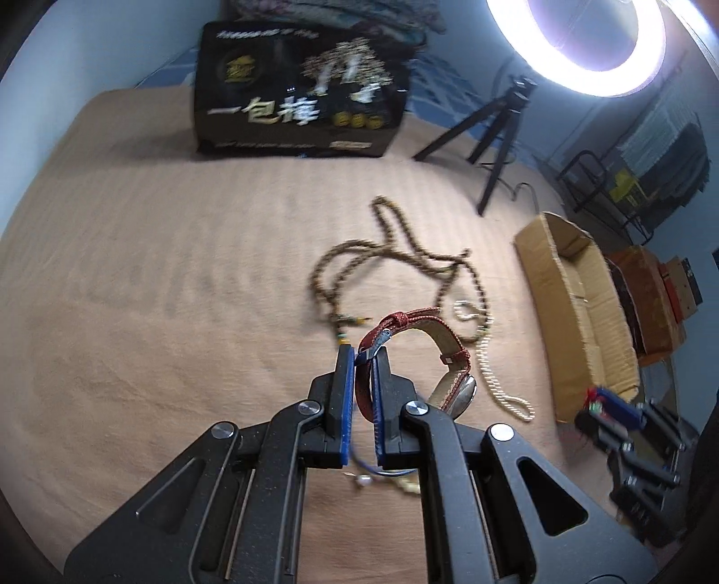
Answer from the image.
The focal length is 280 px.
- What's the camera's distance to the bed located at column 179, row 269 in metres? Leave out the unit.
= 0.190
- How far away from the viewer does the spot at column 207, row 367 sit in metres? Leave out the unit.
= 0.166
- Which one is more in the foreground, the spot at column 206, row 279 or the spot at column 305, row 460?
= spot at column 305, row 460
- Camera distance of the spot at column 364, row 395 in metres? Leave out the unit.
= 0.109
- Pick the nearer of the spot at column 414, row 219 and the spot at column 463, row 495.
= spot at column 463, row 495
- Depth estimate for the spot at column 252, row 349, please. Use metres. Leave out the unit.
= 0.183
